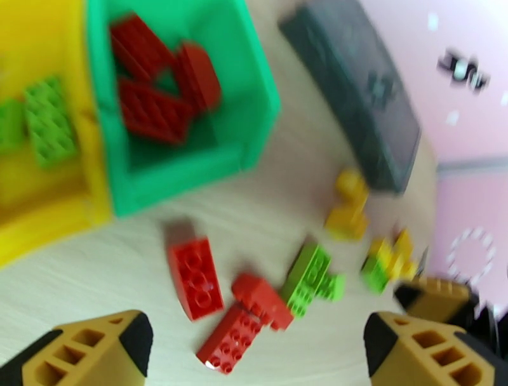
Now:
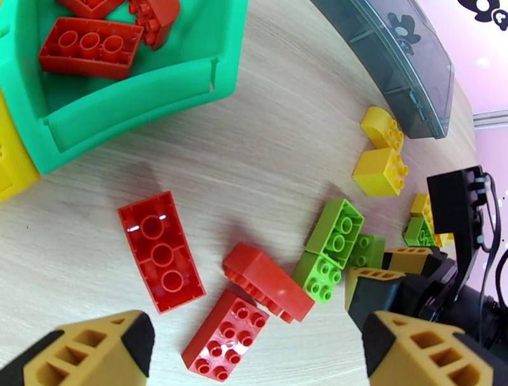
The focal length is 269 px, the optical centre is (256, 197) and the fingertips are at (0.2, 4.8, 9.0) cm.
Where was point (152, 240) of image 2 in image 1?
[193, 271]
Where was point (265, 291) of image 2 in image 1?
[264, 308]
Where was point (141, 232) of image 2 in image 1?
[186, 264]
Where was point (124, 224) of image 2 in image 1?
[172, 257]
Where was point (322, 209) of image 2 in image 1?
[300, 250]
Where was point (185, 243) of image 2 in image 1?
[214, 273]
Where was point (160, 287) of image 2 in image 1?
[194, 303]
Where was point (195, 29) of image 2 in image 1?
[232, 116]
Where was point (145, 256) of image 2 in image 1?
[187, 281]
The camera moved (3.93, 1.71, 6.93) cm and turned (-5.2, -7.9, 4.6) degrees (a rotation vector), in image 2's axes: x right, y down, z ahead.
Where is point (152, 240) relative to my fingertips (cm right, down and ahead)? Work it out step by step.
Match in image 1: (193, 271)
Lens distortion: small
With the camera's turn undone = (193, 271) rotated by (5.2, 7.9, -4.6) degrees = (237, 247)
Disparity in x = 237 - 152 = 85 px
Pixels from centre = 237 - 256 = -19 px
Depth = (focal length × move right - pixels from centre × move ahead) / disparity = (269 × 3.93 - (-19) × 6.93) / 85 = (1057.17 - (-131.67)) / 85 = 1188.84 / 85 = 14.0 cm
Right of the camera ≈ -5.8 cm
Down from the camera ≈ 2.4 cm
From the fingertips = (right, down, depth) - fingertips = (-5.8, 2.4, 14.0) - (0.2, 4.8, 9.0) = (-6.0, -2.4, 5.0) cm
Between the fingers? no
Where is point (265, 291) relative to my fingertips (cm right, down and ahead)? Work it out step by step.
Match in image 1: (264, 308)
Lens distortion: small
With the camera's turn undone = (264, 308) rotated by (5.2, 7.9, -4.6) degrees = (308, 279)
Disparity in x = 308 - 265 = 43 px
Pixels from centre = 308 - 256 = 52 px
Depth = (focal length × move right - pixels from centre × move ahead) / disparity = (269 × 3.93 - 52 × 6.93) / 43 = (1057.17 - 360.36) / 43 = 696.81 / 43 = 16.2 cm
Right of the camera ≈ 0.6 cm
Down from the camera ≈ 6.0 cm
From the fingertips = (right, down, depth) - fingertips = (0.6, 6.0, 16.2) - (0.2, 4.8, 9.0) = (0.4, 1.2, 7.2) cm
Between the fingers? no
